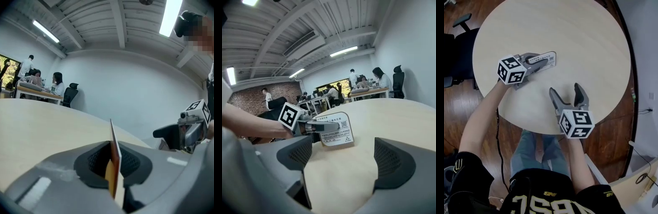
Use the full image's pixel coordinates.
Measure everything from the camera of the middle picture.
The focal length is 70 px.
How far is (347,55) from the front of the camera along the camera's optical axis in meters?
2.769

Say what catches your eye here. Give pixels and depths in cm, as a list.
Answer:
- card stand (339, 130): 23.3 cm

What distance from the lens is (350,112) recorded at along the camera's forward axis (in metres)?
0.519

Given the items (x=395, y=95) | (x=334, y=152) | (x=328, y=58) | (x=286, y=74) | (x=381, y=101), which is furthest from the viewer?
(x=286, y=74)

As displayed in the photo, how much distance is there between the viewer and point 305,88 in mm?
5363

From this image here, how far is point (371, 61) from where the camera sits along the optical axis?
8.808 feet

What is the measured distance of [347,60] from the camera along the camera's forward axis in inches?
133.43

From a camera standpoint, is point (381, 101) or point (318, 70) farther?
point (318, 70)

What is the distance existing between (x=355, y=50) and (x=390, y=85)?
2.813 m

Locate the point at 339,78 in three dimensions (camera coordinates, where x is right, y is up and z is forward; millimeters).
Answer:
(633, 1824, 4090)

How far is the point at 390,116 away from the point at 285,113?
47.4 cm

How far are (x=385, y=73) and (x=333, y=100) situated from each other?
2390mm

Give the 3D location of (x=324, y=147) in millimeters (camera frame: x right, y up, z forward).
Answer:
(-22, -171, 264)

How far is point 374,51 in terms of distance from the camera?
2.184 m

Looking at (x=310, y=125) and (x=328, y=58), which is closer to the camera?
(x=310, y=125)

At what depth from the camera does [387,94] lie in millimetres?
973

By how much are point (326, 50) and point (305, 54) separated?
1156mm

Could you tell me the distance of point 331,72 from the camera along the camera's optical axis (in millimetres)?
4094
